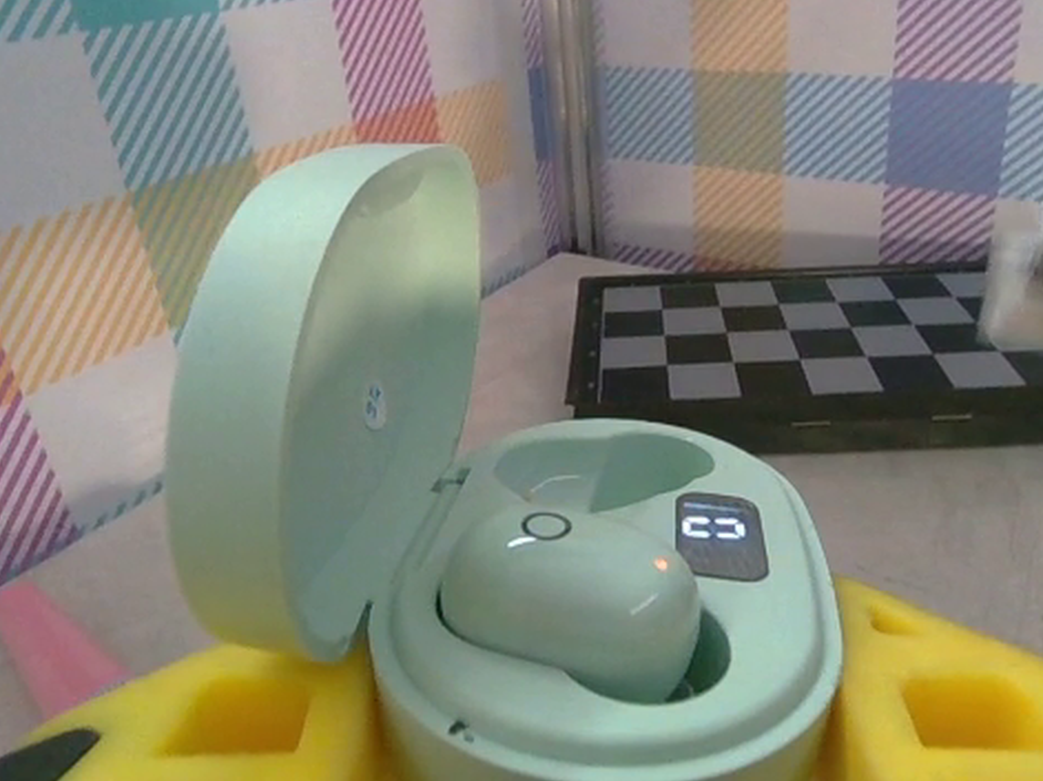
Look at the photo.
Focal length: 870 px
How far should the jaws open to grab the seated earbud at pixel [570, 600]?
~1.3 cm.
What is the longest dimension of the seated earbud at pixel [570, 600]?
~2.1 cm.
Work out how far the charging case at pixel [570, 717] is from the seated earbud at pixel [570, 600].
~0.9 cm.
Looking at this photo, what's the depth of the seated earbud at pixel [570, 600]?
~6.5 cm.
